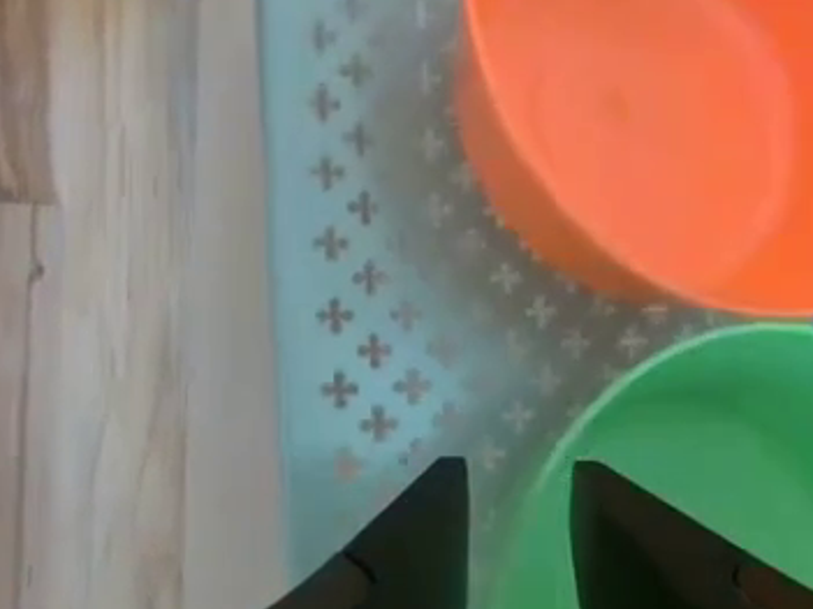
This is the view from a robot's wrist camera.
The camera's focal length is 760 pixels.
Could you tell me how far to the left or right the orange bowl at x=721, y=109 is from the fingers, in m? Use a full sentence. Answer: The horizontal offset in the image from the tool tip to the orange bowl at x=721, y=109 is 0.06 m right.
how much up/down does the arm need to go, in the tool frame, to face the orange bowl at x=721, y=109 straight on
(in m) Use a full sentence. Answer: From the hand camera's perspective, the orange bowl at x=721, y=109 is offset from the gripper centerline by 0.05 m up.
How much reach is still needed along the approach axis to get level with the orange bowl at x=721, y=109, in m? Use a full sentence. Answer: Projected onto the approach axis, the distance from the fingertips to the orange bowl at x=721, y=109 comes to 0.11 m.
